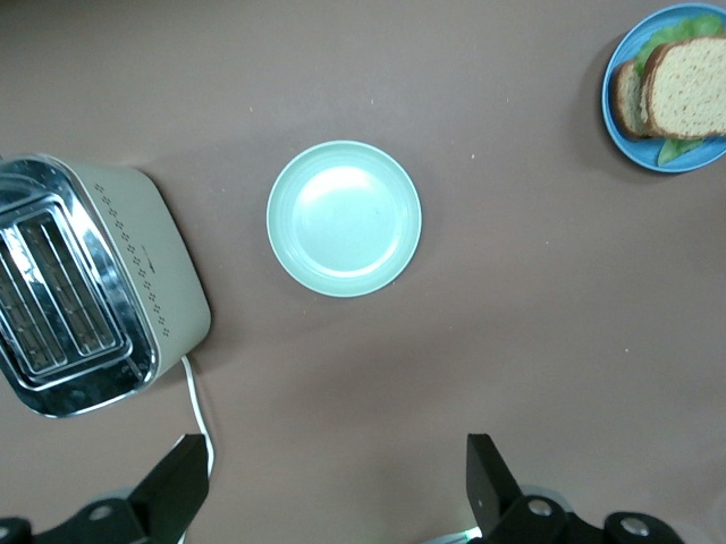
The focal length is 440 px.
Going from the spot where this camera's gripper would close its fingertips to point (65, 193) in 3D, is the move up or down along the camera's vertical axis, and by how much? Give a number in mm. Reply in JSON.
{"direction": "up", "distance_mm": 139}

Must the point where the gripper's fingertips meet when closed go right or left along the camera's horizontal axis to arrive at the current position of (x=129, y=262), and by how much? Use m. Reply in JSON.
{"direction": "left", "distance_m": 0.225}

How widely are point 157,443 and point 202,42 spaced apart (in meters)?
0.555

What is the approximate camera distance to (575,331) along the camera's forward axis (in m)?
0.618

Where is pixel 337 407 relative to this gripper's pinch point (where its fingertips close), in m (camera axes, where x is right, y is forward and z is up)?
(-0.032, 0.468, -0.126)

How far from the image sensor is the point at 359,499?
65.8 cm

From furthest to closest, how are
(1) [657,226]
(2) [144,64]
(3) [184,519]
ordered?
(1) [657,226]
(2) [144,64]
(3) [184,519]

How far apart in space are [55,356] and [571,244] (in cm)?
62.0

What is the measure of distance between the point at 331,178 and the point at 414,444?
1.307 feet

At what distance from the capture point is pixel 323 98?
22.10 inches

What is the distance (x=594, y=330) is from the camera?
61.8 centimetres

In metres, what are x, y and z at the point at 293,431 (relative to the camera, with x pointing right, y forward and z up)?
(-0.107, 0.637, -0.224)

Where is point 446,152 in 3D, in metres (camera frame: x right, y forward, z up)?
(0.104, 0.575, 0.163)

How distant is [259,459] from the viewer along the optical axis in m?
0.644

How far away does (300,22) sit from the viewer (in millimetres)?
546

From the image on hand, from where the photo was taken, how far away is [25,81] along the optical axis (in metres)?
0.552

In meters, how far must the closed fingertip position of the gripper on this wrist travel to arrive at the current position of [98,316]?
0.373

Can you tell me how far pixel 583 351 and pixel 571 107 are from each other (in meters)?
0.336

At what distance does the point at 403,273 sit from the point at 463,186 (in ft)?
0.463

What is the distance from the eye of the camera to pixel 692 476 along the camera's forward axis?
0.659 m

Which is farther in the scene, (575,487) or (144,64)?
(575,487)

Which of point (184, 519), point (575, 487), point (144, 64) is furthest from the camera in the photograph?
point (575, 487)

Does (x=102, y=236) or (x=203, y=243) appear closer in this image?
(x=102, y=236)

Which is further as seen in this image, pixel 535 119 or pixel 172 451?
pixel 535 119

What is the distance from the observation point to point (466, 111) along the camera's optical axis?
0.567 metres

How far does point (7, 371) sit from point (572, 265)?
665mm

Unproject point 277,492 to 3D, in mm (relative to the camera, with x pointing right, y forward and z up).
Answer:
(-133, 654, -322)
